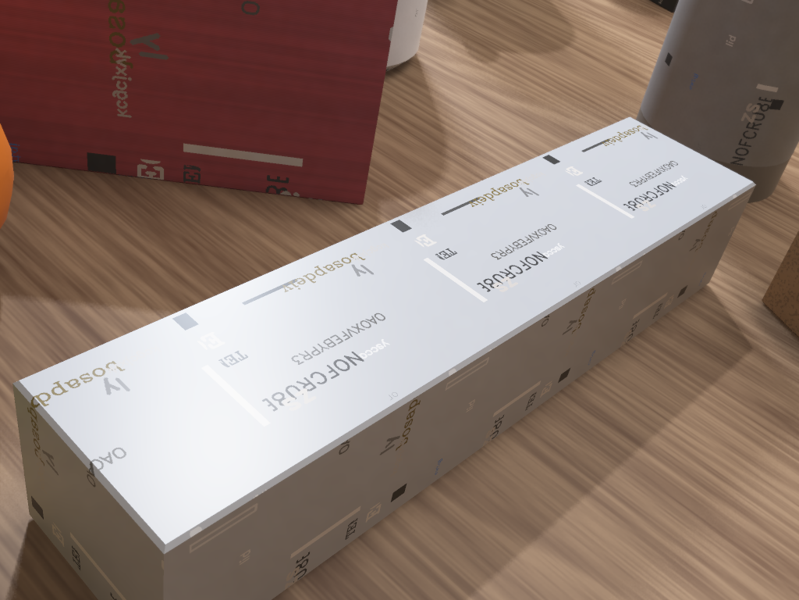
Camera distance of the box at (360, 369)?
a: 118 millimeters b: 169 millimeters
Answer: b
For the spot at (165, 74) and the spot at (526, 308), whose distance to the camera is larger?
a: the spot at (165, 74) b: the spot at (526, 308)
Answer: a
The spot at (480, 296) closer than the spot at (63, 434)?
a: No b: Yes
Answer: a
what depth is the spot at (452, 267) at
a: 199 millimeters b: 102 millimeters
Answer: a
Let me know the depth of the spot at (331, 283).
a: 397 millimeters b: 187 millimeters c: 841 millimeters
Answer: b
I need to know if the spot at (79, 563) is closer than 240 millimeters to the camera.
a: No b: Yes
Answer: b
Can you estimate how far the box at (360, 369) is from the spot at (79, 563)?
a: 88 millimeters b: 61 millimeters
Answer: b
dist the spot at (526, 308) to the spot at (452, 267)?
a: 19 millimeters b: 38 millimeters
Answer: a
